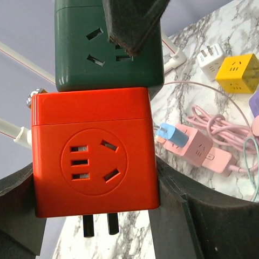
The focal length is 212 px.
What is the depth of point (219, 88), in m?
0.51
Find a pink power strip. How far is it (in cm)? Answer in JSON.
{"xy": [201, 151], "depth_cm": 40.9}
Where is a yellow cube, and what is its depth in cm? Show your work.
Location: (239, 73)
Endpoints: (240, 55), (240, 93)
Size in the image = 93 - 55 = 38 px
Actual size ≈ 7.9 cm
Distance = focal length * actual size / size in the image = 212 * 7.9 / 38 = 44.1 cm
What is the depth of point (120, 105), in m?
0.10
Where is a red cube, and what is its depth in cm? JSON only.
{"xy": [96, 156], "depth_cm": 9.9}
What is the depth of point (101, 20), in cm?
10.6
